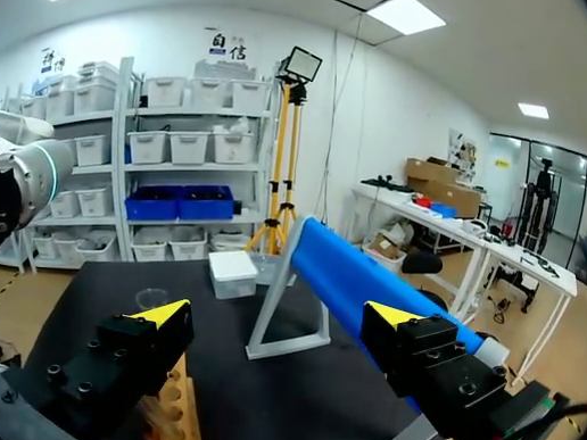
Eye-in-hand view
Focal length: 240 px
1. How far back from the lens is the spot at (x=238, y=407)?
About 10.8 inches.
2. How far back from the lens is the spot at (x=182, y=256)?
About 69.0 inches.
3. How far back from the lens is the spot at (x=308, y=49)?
About 83.8 inches.
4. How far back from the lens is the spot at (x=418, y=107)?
About 114.3 inches.
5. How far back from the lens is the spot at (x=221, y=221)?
About 69.8 inches.
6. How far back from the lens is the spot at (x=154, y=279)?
About 22.1 inches.
